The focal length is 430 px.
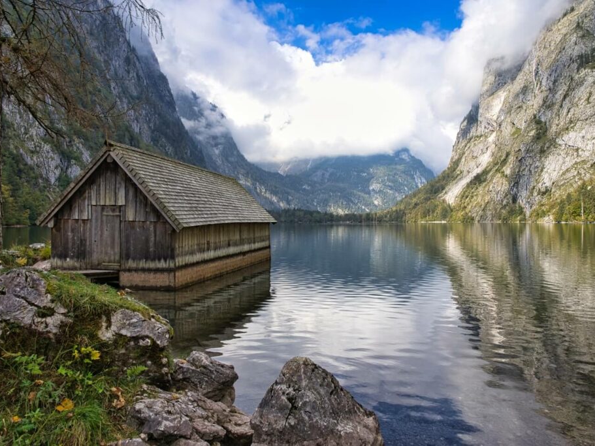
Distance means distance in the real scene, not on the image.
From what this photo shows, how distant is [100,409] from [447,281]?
29870 mm

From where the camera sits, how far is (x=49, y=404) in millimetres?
6344

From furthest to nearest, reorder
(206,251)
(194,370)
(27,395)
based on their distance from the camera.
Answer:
(206,251) > (194,370) > (27,395)

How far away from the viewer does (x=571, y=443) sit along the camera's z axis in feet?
28.8

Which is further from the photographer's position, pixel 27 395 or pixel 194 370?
pixel 194 370

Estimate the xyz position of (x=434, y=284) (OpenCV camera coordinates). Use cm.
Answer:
(1008, 453, 3120)

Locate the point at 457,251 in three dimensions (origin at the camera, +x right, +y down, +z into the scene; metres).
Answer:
(21.56, 3.88, 56.90)

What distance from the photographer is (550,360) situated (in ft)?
46.5

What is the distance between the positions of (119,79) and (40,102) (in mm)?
2072

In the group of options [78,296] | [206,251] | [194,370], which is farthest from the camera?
[206,251]

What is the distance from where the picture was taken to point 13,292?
296 inches

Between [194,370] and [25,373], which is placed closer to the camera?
[25,373]

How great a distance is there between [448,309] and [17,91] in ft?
69.1

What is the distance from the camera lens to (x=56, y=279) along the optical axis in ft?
27.6

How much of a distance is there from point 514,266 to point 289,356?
105ft

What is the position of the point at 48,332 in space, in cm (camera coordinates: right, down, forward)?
(-423, 185, 729)

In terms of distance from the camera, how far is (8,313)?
7.27 metres

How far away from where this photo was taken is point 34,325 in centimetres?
727

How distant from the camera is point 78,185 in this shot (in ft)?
82.0

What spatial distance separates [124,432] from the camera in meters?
6.34

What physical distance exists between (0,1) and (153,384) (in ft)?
32.5

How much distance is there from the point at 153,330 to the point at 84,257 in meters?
20.0

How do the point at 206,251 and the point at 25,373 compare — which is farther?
the point at 206,251
